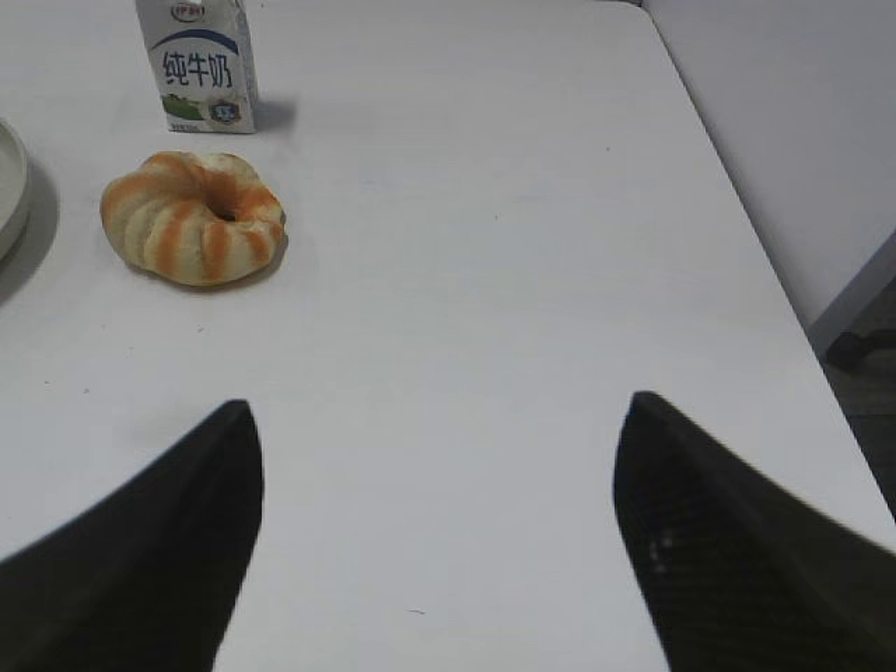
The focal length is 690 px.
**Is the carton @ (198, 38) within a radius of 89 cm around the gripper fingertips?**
yes

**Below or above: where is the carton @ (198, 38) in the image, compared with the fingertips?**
above

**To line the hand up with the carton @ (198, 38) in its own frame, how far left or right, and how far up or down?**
16.0 cm to the left and 4.7 cm up

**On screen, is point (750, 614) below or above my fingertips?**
below

